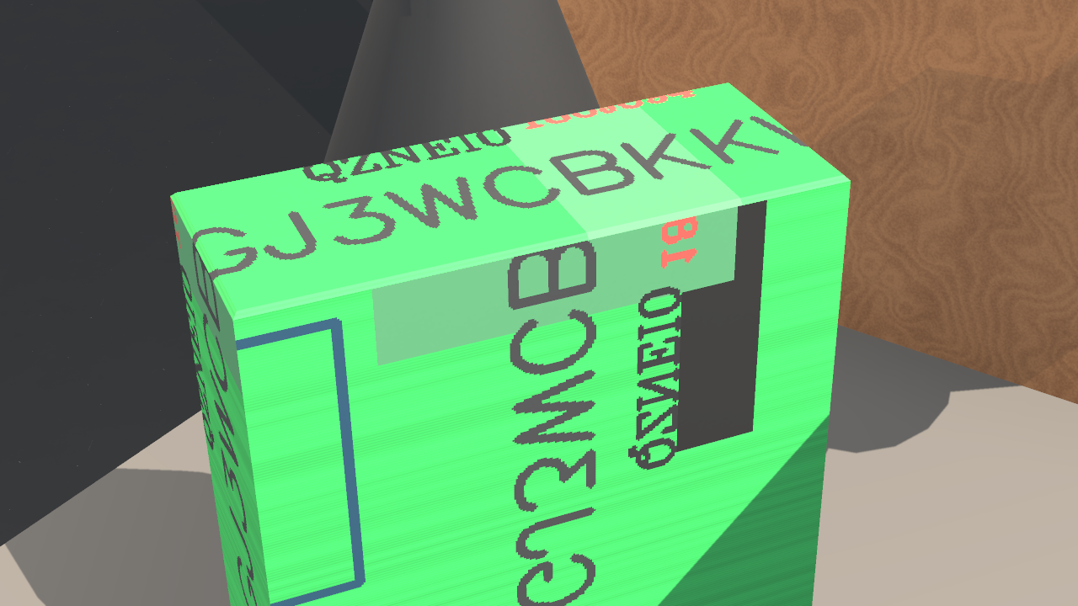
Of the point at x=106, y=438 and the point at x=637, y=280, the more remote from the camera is the point at x=106, y=438.
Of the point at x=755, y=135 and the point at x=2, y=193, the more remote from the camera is the point at x=2, y=193.
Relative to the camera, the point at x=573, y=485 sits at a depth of twenty-six centimetres.
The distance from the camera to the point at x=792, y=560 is twenty-eight centimetres.
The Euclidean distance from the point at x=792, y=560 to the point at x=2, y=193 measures two hundred one centimetres.
